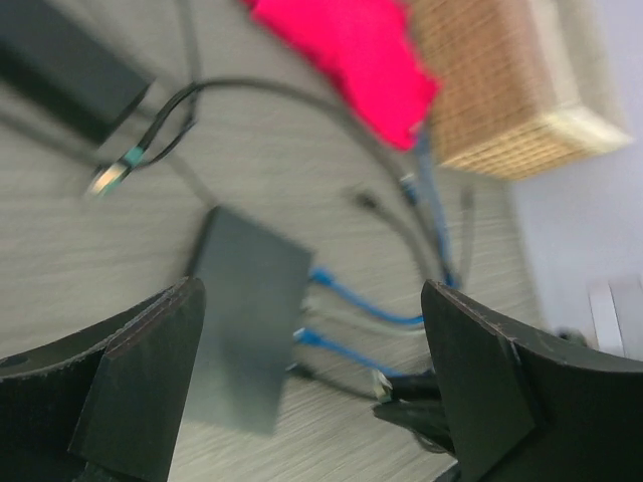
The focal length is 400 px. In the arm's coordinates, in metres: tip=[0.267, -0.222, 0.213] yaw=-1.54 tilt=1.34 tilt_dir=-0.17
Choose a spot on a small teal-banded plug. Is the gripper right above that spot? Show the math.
Small teal-banded plug: pixel (111, 176)
Going straight down, the gripper lands at: (151, 345)
Error right in the image ≈ -0.051 m
Error up in the image ≈ 0.116 m
Image right, in the arm's axes = (cos(yaw), sin(yaw)) = (cos(-1.54), sin(-1.54)) = (0.031, -1.000)
Image up, in the arm's axes = (-sin(yaw), cos(yaw)) = (1.000, 0.031)
Move = error right · image right + error up · image up = -0.051 · (0.031, -1.000) + 0.116 · (1.000, 0.031) = (0.114, 0.055) m
New position = tip + move = (0.267, -0.222) + (0.114, 0.055) = (0.381, -0.167) m
Length of the move = √(0.114² + 0.055²) = 0.127 m
Lined up (within 0.02 m)? 0.127 ≥ 0.02, so no
